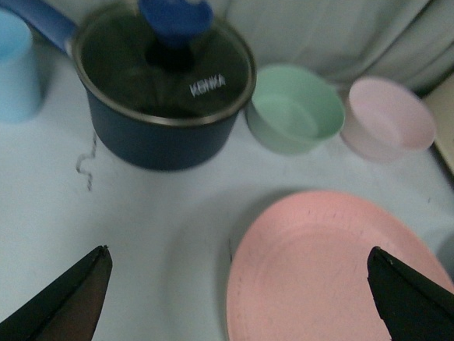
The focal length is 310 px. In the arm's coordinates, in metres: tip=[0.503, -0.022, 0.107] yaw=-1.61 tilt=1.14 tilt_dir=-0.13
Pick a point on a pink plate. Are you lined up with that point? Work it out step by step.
Pink plate: pixel (302, 309)
Spot straight below the gripper: (165, 336)
Error right in the image ~ 0.118 m
Error up in the image ~ 0.026 m
Image right, in the arm's axes = (cos(yaw), sin(yaw)) = (cos(-1.61), sin(-1.61)) = (-0.039, -0.999)
Image up, in the arm's axes = (-sin(yaw), cos(yaw)) = (0.999, -0.039)
Move = error right * image right + error up * image up = 0.118 * (-0.039, -0.999) + 0.026 * (0.999, -0.039) = (0.021, -0.119) m
Goal = tip + move = (0.503, -0.022) + (0.021, -0.119) = (0.524, -0.141) m
Distance to move = sqrt(0.021**2 + (-0.119)**2) = 0.121 m
Lined up (within 0.02 m)? 0.121 >= 0.02, so no
